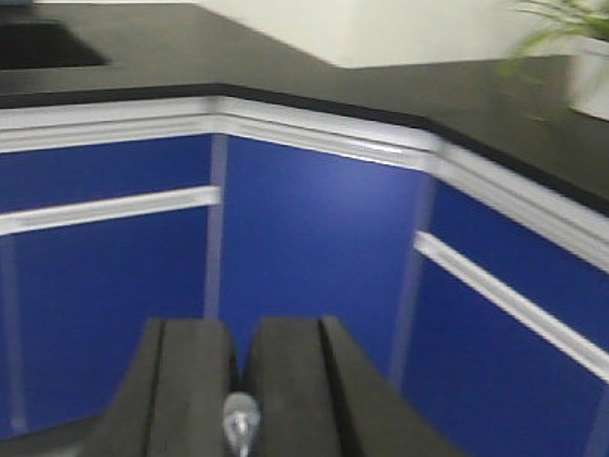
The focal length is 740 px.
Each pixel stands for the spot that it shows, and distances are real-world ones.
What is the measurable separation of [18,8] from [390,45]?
867mm

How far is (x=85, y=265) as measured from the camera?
128.6 cm

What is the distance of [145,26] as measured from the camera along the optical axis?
1624 mm

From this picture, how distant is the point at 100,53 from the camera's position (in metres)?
1.367

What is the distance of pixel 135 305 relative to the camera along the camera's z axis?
4.513 ft

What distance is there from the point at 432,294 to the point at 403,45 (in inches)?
20.79

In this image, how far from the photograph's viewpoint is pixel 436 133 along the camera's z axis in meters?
1.198

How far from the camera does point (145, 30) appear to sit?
157.6 cm

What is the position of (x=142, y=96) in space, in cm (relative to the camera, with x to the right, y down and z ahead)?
(-27.0, -22.1, 120.1)

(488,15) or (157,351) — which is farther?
(488,15)

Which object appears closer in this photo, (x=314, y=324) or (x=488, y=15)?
(x=314, y=324)

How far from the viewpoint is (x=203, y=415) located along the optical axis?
91mm

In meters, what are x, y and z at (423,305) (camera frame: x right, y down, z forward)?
(0.205, 0.133, 1.317)

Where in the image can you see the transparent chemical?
[241,426]

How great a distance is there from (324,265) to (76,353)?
48.6cm

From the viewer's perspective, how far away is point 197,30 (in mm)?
1622

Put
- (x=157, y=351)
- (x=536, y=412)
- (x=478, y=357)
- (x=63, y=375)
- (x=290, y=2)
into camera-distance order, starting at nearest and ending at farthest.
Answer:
(x=157, y=351)
(x=536, y=412)
(x=478, y=357)
(x=63, y=375)
(x=290, y=2)

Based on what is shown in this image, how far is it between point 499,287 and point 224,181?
513 mm
